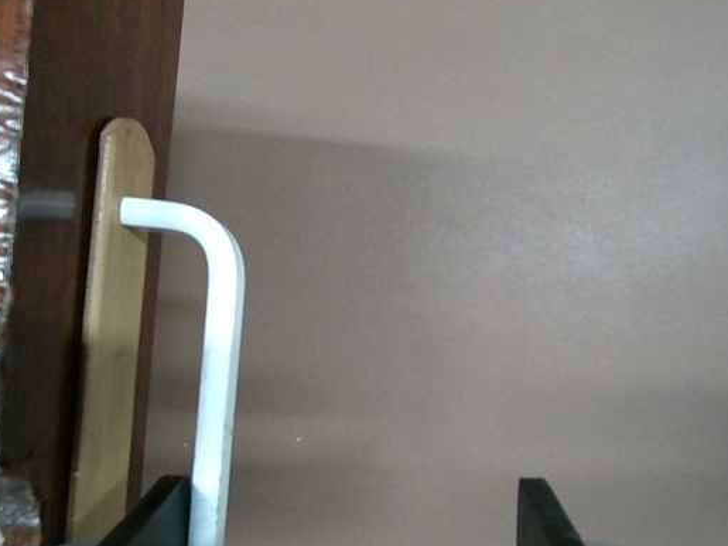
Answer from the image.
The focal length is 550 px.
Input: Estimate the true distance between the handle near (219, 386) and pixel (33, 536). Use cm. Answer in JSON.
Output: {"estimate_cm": 5.0}
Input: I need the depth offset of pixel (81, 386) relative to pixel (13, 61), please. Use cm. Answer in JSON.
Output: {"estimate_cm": 2.6}
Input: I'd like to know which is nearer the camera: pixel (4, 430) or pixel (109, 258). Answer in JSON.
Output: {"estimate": "pixel (4, 430)"}
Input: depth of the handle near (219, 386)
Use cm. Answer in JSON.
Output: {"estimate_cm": 13.9}
